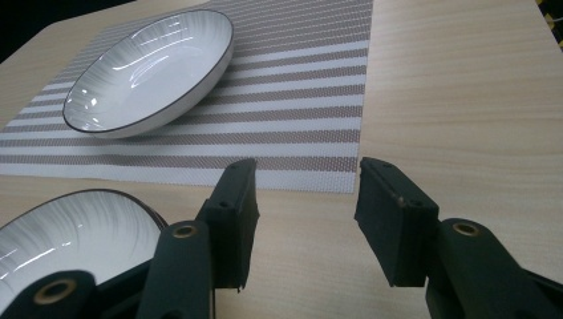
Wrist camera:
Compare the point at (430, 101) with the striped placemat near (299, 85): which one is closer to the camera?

the point at (430, 101)

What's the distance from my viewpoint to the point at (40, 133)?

33.3cm

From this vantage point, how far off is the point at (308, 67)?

25.6cm

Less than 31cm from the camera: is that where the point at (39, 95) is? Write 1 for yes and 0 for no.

0

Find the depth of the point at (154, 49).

34.1cm

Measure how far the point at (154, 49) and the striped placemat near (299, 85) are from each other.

20.4cm

